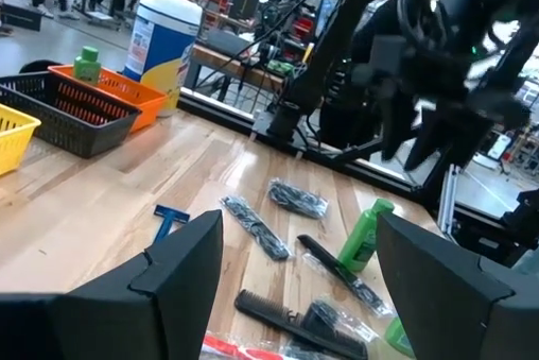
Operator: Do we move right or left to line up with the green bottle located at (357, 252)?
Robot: Right, that's it.
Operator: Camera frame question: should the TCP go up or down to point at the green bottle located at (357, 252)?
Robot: Camera frame says down.
